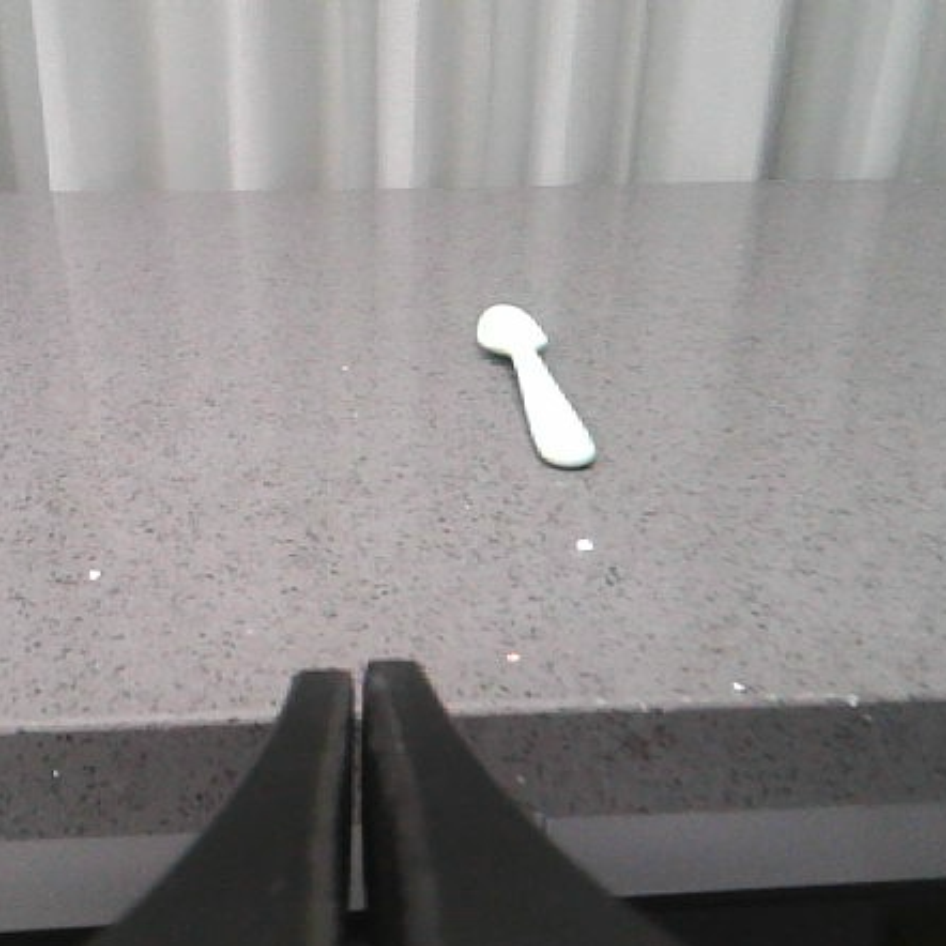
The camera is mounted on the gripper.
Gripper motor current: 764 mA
Are my finger tips less than 80 cm off from the spoon @ (536, 388)? Reply YES or NO. YES
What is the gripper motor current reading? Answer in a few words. 764 mA
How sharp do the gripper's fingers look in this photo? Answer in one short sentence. The gripper's fingers look blurry and out of focus.
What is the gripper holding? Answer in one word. Nothing
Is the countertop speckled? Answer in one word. Yes
